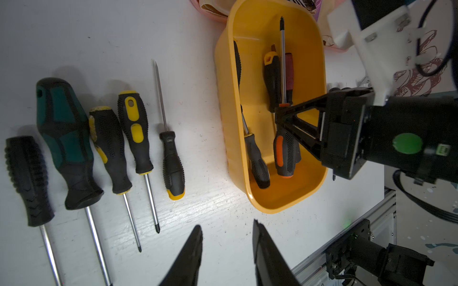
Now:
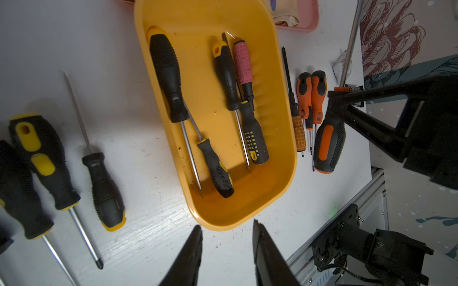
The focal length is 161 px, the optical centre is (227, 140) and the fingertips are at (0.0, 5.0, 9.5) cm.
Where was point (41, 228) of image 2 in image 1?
[126, 186]
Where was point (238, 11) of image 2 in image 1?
[293, 28]
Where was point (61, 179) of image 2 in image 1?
[145, 148]
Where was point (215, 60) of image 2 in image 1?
[264, 67]
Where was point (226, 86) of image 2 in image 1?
[270, 91]
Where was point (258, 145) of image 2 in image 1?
[293, 146]
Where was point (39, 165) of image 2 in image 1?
[134, 134]
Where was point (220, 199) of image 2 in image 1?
[257, 189]
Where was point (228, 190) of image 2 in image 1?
[266, 182]
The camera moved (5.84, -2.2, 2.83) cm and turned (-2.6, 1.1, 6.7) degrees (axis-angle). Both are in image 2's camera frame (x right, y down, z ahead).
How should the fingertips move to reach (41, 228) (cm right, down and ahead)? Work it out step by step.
In image 1: (126, 186)
Lens distortion: small
Without the rotation = (126, 186) rotated by (2.6, -1.1, -6.7) degrees = (129, 190)
Shift in x = 129 - 41 = 88 px
Pixels from centre = 129 - 227 = -98 px
Depth = (focal length × move right - pixels from centre × move ahead) / shift = (161 × 5.84 - (-98) × 2.83) / 88 = (940.24 - (-277.34)) / 88 = 1217.58 / 88 = 13.8 cm
Right of the camera ≈ -16.1 cm
Down from the camera ≈ 7.1 cm
From the fingertips = (right, down, depth) - fingertips = (-16.1, 7.1, 13.8) - (0.0, 5.0, 9.5) = (-16.1, 2.1, 4.3) cm
Between the fingers? no
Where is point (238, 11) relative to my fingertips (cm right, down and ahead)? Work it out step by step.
In image 1: (293, 28)
Lens distortion: small
Without the rotation = (293, 28) rotated by (2.6, -1.1, -6.7) degrees = (277, 11)
Shift in x = 277 - 238 = 39 px
Pixels from centre = 277 - 227 = 50 px
Depth = (focal length × move right - pixels from centre × move ahead) / shift = (161 × 5.84 - 50 × 2.83) / 39 = (940.24 - 141.5) / 39 = 798.74 / 39 = 20.5 cm
Right of the camera ≈ 1.4 cm
Down from the camera ≈ -15.4 cm
From the fingertips = (right, down, depth) - fingertips = (1.4, -15.4, 20.5) - (0.0, 5.0, 9.5) = (1.4, -20.4, 11.0) cm
Between the fingers? no
